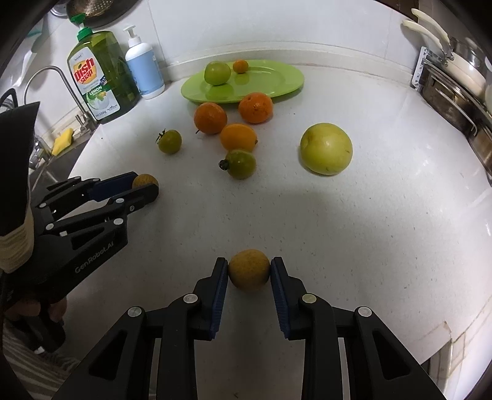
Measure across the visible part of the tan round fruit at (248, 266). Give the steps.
Real size: about 2.7 cm
Opposite edges: (248, 249), (248, 291)
Size in pixels = 291 - 249 = 42 px
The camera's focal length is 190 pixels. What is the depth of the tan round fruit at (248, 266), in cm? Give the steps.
Distance from the camera = focal length * real size / size in pixels = 190 * 2.7 / 42 = 12.2 cm
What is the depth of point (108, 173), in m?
0.21
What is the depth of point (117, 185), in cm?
15.2
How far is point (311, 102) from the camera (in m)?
0.25
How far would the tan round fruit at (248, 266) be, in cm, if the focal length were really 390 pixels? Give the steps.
Distance from the camera = focal length * real size / size in pixels = 390 * 2.7 / 42 = 25.1 cm
